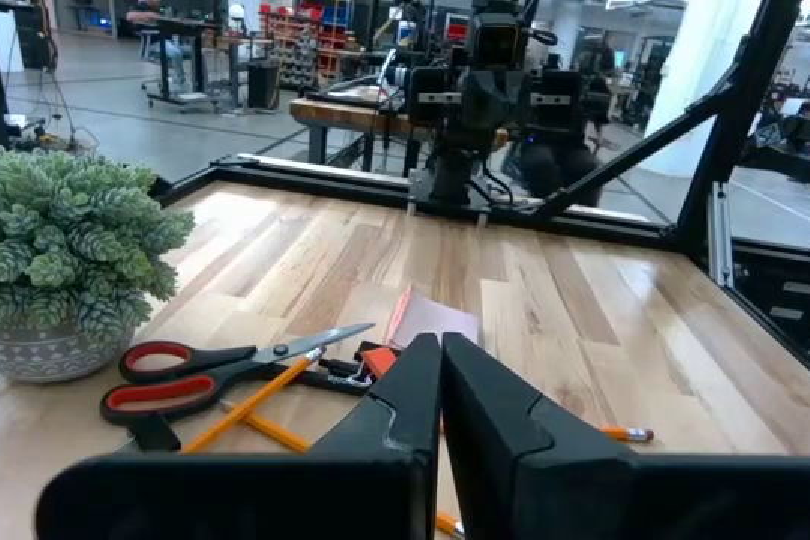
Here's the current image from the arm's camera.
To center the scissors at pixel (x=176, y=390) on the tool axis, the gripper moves 15.9 cm to the left and 12.4 cm down.
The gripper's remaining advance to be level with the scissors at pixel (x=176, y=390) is 17.4 cm.
